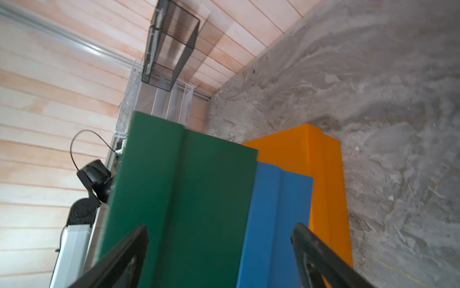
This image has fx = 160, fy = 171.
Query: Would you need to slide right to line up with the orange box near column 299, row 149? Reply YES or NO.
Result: YES
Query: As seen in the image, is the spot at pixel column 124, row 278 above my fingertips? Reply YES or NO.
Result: NO
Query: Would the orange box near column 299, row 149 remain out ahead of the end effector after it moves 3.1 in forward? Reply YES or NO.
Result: YES
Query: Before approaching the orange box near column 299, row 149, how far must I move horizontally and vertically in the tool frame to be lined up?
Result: 5.2 in right, 1.8 in down
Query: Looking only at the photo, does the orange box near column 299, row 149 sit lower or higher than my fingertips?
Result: higher
